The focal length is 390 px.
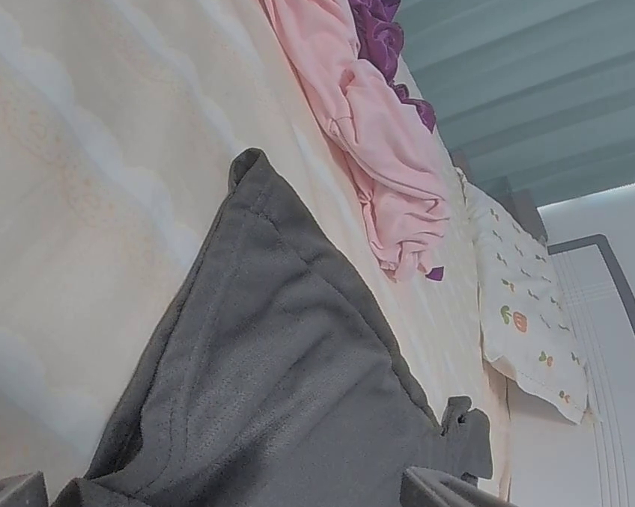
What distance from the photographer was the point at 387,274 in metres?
0.366

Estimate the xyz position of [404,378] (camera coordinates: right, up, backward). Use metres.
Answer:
(0.073, -0.099, -0.309)

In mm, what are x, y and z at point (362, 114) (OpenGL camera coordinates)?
(37, 108, -302)

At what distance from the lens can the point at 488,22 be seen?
126.1 cm

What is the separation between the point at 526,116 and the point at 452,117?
0.292 metres

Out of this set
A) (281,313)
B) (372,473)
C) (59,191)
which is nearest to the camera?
(59,191)

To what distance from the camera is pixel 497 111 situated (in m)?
1.470

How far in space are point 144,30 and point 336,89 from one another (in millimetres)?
173

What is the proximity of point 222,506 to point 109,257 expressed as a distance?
0.099 metres

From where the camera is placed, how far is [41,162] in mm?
100

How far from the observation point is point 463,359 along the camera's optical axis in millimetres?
607

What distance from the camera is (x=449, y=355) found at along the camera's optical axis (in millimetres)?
527

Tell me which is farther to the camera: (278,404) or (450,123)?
(450,123)

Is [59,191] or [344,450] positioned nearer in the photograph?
[59,191]

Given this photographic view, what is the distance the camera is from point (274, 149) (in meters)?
0.228

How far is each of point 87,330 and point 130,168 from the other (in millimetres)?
63

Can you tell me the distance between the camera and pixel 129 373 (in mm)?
110

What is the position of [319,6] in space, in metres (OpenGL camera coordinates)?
(0.010, 0.220, -0.322)

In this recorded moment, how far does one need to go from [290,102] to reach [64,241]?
210 millimetres

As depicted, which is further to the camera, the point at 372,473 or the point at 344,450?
the point at 372,473

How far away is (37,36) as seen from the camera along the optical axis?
107 mm

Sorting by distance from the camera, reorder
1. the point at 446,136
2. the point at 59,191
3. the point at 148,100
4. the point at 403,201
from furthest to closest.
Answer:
the point at 446,136 → the point at 403,201 → the point at 148,100 → the point at 59,191

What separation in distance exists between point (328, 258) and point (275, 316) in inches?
2.29
